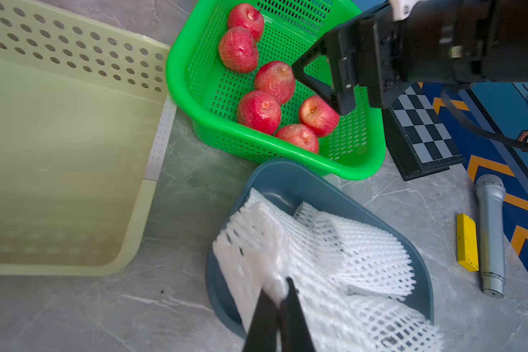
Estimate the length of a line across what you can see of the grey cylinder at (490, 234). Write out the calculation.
True size ≈ 22.4 cm
Opposite edges: (490, 174), (490, 296)
Size in the image = 296 - 174 = 122 px
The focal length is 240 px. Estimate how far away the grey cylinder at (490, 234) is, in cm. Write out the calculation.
Distance = focal length · true size / size in the image = 240 · 22.4 / 122 = 44.1 cm
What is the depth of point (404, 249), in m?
0.271
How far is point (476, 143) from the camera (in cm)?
57.6
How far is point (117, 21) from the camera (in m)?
0.347
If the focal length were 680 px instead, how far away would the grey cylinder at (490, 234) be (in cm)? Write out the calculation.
Distance = focal length · true size / size in the image = 680 · 22.4 / 122 = 124.9 cm
